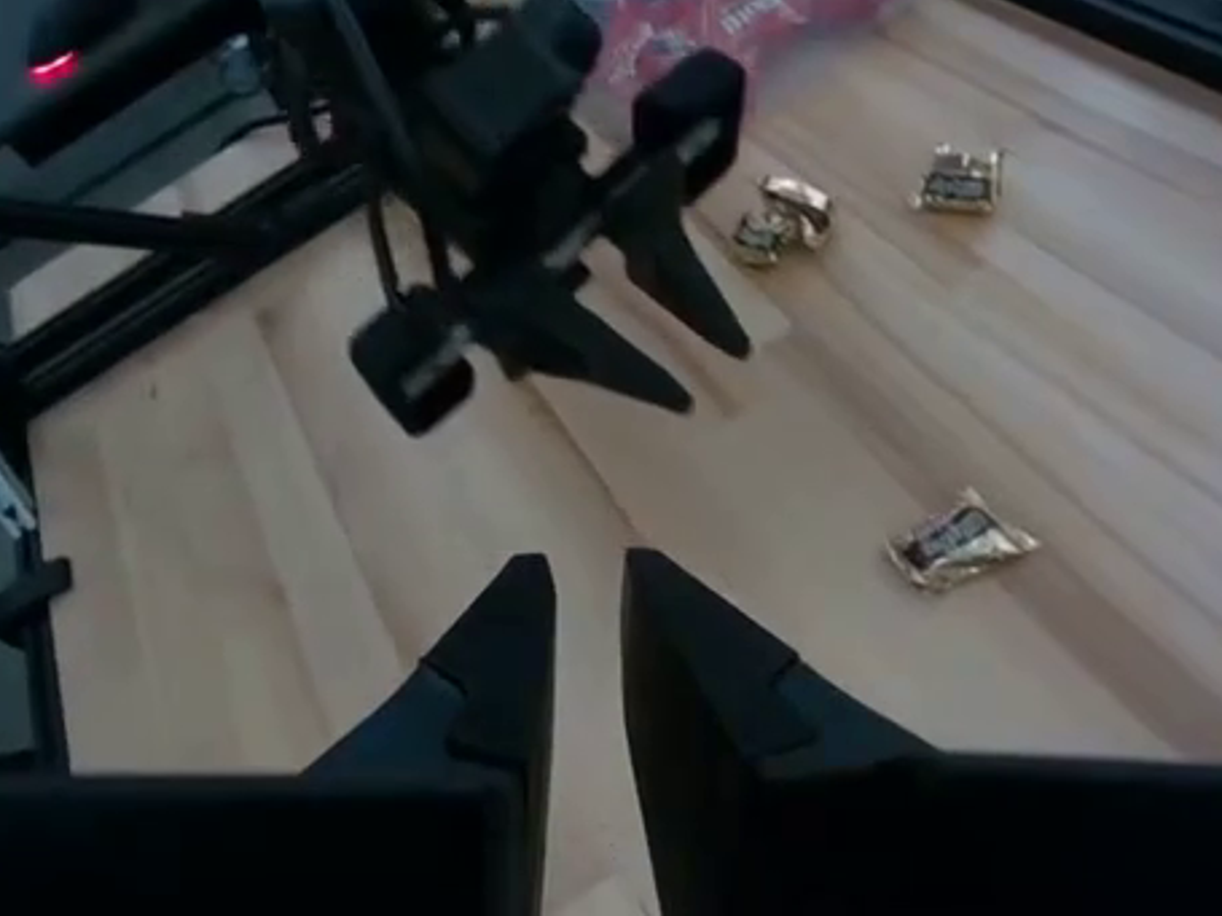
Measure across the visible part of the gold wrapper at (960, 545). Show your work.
Physical size: about 4.5 cm
Opposite edges: (910, 580), (997, 521)
Apparent size = sqrt((997 - 910)^2 + (580 - 521)^2) = 105 px
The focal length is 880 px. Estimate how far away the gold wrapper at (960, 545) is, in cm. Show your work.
Depth = focal length * physical size / apparent size = 880 * 4.5 / 105 = 37.7 cm
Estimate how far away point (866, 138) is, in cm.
52.6
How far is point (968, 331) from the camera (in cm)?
43.5
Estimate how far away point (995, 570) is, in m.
0.370
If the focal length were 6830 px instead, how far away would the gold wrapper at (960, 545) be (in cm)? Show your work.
Depth = focal length * physical size / apparent size = 6830 * 4.5 / 105 = 292.7 cm
